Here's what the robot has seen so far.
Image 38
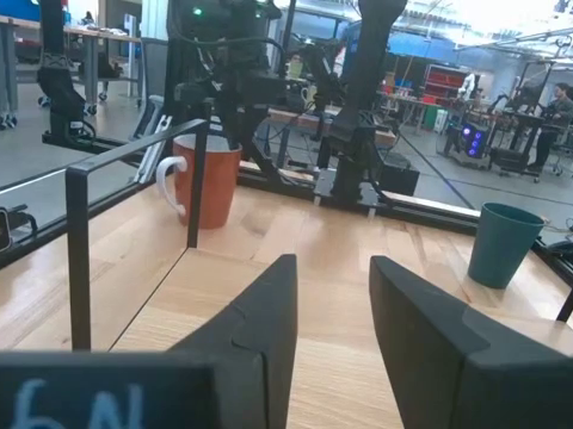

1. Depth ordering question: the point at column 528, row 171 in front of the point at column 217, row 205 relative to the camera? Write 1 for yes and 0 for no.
0
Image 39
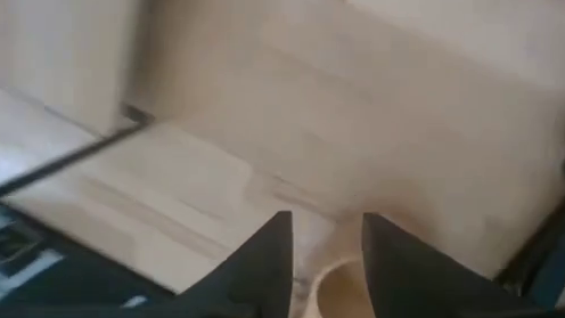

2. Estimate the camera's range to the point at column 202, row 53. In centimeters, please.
28.6 cm from the camera.
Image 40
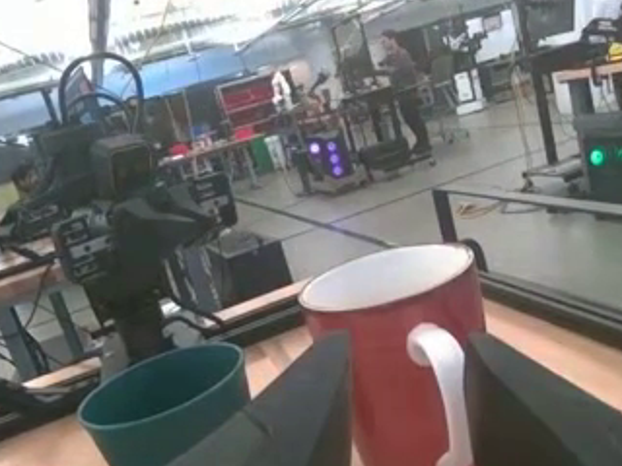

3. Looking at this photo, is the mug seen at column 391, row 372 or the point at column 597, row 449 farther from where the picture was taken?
The mug seen at column 391, row 372, it's more distant.
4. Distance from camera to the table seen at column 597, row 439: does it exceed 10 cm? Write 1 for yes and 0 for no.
0
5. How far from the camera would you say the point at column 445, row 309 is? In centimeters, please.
It's 29.6 cm away.
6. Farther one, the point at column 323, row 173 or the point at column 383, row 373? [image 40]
The point at column 323, row 173 is further away.
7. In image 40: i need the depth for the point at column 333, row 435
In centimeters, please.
Somewhere near 7.7 cm.
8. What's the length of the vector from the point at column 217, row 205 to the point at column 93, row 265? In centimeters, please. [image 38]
Best guess: 18.6 cm.
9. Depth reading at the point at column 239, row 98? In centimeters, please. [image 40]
The camera is 518.5 cm from the point at column 239, row 98.
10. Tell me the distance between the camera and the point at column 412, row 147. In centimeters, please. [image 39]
Somewhere near 26.4 cm.
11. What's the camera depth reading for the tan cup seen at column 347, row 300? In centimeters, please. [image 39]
Roughly 26.9 cm.
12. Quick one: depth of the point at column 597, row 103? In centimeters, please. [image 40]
Around 383.6 cm.
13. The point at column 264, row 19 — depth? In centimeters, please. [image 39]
Somewhere near 26.2 cm.
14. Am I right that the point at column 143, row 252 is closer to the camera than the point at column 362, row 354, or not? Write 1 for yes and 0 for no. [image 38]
0
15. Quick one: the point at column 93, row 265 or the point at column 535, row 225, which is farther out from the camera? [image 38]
The point at column 535, row 225 is the more distant one.
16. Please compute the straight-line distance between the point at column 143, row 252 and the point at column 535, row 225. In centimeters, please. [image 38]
Approximately 49.4 cm.
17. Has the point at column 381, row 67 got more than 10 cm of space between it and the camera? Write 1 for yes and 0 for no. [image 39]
1
